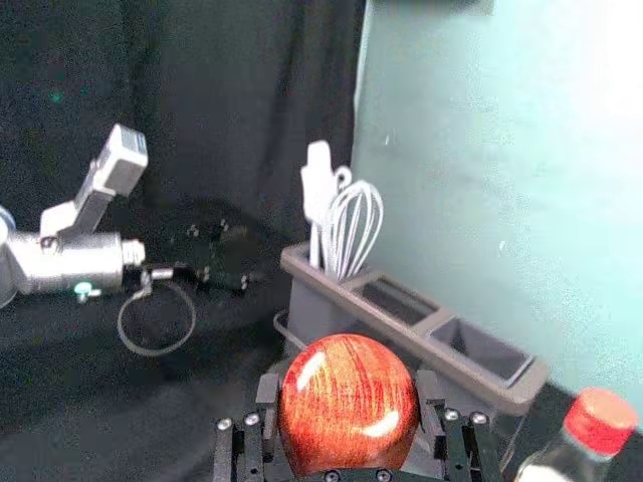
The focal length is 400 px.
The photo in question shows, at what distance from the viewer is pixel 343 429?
137 mm

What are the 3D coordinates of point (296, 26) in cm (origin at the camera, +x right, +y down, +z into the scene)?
(-4.9, -44.6, 81.3)

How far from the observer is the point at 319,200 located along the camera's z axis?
0.344 meters

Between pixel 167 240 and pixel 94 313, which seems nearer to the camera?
pixel 167 240

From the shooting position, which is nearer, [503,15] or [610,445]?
[610,445]

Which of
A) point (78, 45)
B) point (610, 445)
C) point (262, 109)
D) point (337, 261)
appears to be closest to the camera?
point (610, 445)

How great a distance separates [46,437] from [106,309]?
0.596 ft

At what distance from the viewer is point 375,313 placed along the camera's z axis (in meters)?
0.308

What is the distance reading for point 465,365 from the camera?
0.864 ft

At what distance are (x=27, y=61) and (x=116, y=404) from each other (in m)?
0.555

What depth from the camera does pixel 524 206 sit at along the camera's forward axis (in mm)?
745

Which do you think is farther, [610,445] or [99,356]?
[99,356]

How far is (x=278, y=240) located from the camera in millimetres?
776

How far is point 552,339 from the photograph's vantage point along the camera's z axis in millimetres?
767

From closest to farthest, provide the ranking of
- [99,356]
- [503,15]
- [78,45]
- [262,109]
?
[99,356] → [78,45] → [503,15] → [262,109]

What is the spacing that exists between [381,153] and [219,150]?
14.59 inches

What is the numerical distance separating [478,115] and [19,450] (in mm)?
826

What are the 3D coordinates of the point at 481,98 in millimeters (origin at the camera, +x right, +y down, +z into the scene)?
(308, -274, 751)

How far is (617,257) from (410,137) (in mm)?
451

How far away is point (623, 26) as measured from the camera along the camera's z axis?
59.0 centimetres

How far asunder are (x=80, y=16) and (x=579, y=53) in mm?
796

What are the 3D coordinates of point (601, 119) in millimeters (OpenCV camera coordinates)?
(454, -198, 634)

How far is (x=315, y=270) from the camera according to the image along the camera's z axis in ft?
1.159
